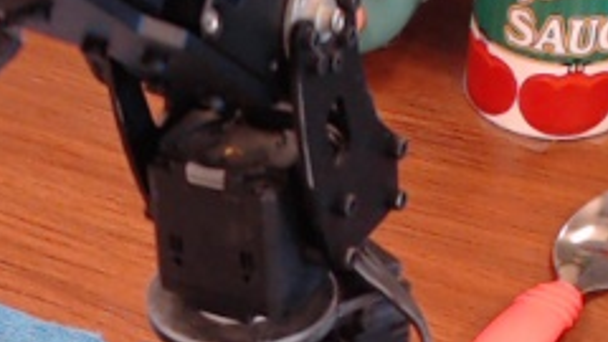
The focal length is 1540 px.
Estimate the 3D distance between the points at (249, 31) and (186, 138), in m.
0.049
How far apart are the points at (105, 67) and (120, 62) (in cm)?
0.3
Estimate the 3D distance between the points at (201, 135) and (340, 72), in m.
0.034
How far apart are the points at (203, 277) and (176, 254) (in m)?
0.007
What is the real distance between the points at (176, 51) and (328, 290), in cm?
8.0
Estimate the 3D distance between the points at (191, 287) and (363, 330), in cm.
3.9
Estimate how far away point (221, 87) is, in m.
0.274
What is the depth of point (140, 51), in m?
0.261
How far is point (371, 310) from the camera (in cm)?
32.3
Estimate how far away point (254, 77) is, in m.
0.263
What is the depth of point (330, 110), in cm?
28.2
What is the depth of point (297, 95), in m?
0.273
